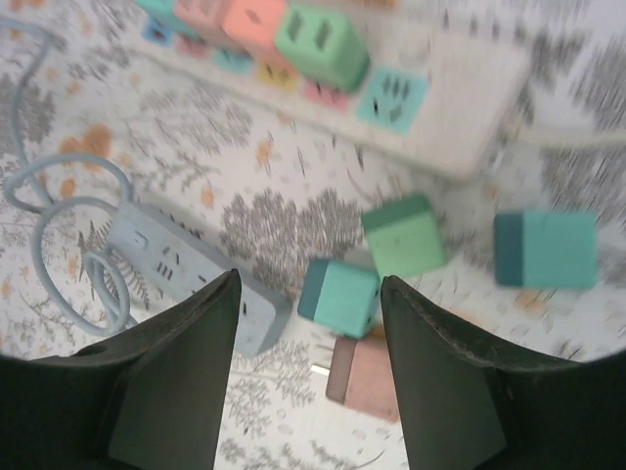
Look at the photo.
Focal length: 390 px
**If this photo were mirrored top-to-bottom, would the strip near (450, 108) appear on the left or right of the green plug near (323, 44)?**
Right

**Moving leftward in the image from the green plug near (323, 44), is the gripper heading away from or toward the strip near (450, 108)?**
Away from

